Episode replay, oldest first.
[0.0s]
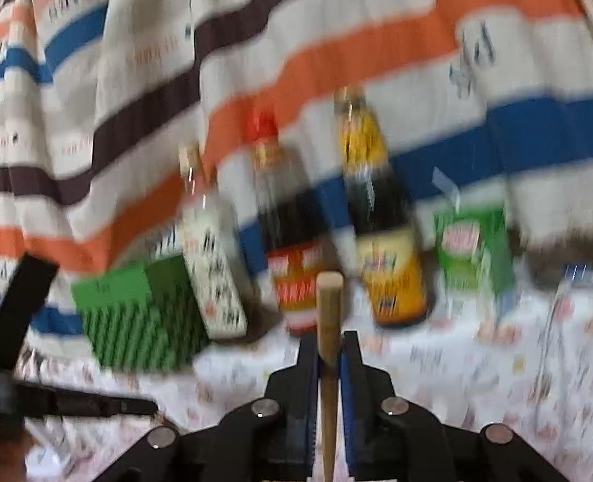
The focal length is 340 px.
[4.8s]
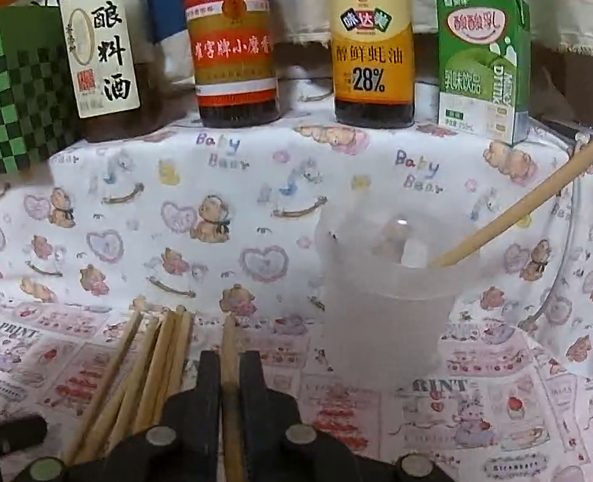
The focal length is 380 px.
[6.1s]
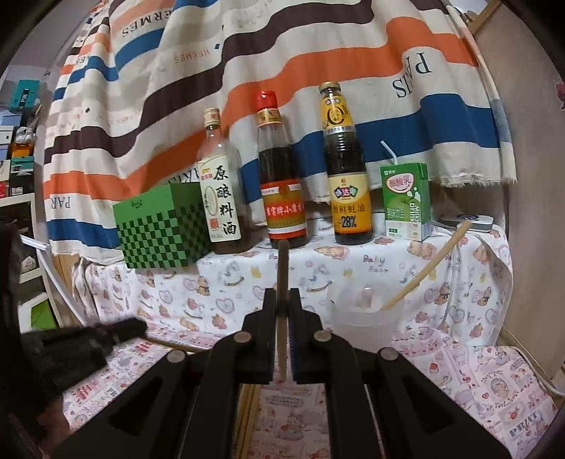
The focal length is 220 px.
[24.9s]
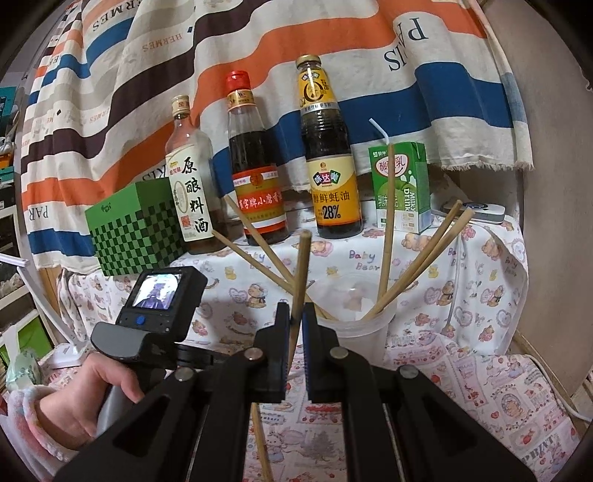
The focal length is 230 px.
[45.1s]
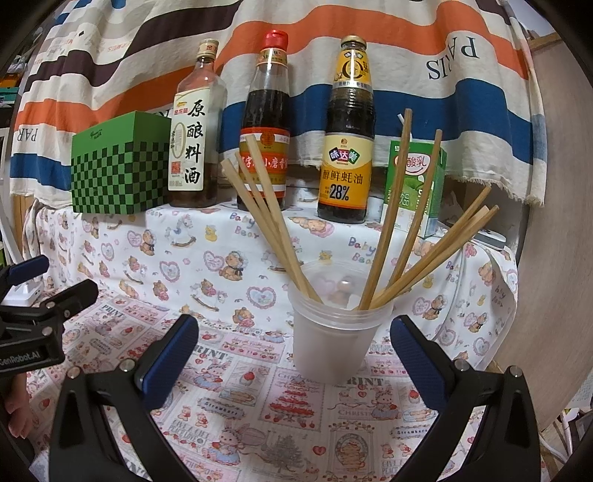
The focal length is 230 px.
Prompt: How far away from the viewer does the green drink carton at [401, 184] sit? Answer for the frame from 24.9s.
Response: 235 millimetres

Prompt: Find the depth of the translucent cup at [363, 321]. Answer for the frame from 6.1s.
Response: 196 millimetres

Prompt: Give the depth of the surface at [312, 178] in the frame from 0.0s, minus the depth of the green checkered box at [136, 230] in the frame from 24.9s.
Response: 106 millimetres

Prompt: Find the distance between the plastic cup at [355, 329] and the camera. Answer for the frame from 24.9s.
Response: 181 millimetres

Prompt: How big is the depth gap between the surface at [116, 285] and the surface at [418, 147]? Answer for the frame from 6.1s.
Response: 141 millimetres

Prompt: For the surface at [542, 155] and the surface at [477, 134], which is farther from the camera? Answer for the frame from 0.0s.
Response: the surface at [477, 134]

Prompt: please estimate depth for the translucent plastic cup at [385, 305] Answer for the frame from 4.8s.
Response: 180 millimetres

